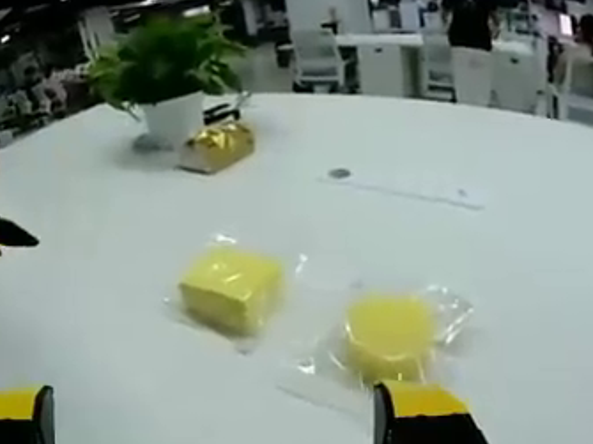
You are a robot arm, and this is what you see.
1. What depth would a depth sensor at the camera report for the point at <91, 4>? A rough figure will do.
4397 mm
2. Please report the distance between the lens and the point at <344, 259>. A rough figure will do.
438 mm
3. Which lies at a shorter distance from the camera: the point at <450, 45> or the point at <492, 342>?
the point at <492, 342>
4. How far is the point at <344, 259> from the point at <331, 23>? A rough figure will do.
5243 mm
